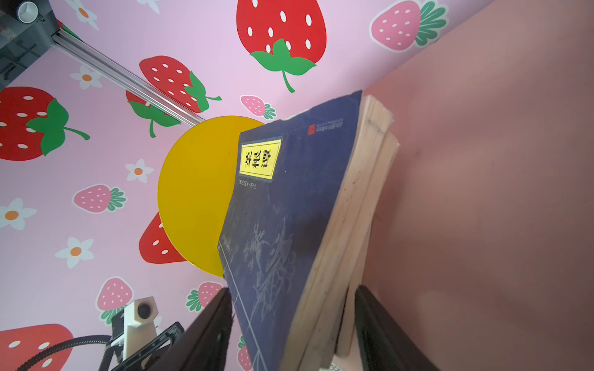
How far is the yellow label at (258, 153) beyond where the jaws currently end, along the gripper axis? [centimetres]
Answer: 12.1
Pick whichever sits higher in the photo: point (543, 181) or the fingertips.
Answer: Point (543, 181).
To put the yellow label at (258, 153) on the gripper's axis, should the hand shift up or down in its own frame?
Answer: up
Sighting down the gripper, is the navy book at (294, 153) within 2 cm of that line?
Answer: No.
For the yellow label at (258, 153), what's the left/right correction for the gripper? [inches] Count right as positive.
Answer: -1.2
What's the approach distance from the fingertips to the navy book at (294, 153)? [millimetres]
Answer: 64
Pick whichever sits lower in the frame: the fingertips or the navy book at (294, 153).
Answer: The fingertips.
